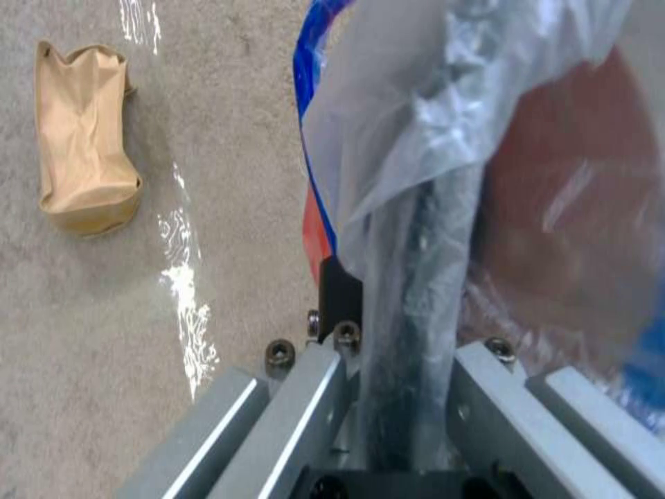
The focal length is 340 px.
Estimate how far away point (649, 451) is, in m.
0.069
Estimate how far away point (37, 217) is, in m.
0.391
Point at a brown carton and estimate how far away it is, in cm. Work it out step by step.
Location: (82, 165)
Edges: (37, 139), (122, 135)
Span in pixels = √((122 - 37)² + (139 - 135)²) = 85 px
Real span ≈ 8.6 cm
Depth = focal length · real span / span in pixels = 340 · 8.6 / 85 = 34.4 cm
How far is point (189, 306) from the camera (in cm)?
41.7
